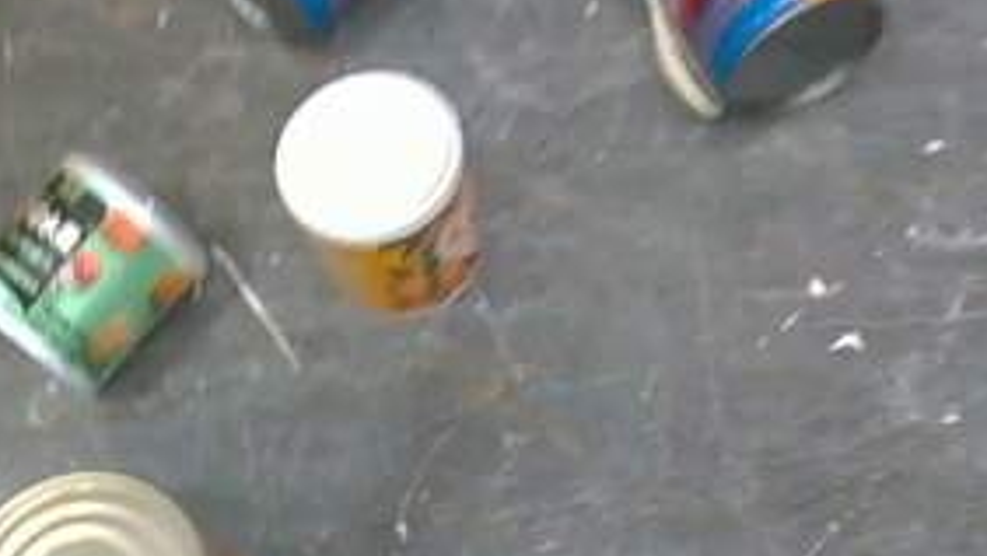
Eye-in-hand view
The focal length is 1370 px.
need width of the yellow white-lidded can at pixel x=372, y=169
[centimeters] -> My estimate is 6.5 centimeters.
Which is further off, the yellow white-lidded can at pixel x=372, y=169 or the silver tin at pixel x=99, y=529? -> The yellow white-lidded can is deeper.
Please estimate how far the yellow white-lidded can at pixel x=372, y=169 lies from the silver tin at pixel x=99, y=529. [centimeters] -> I get 16.2 centimeters.
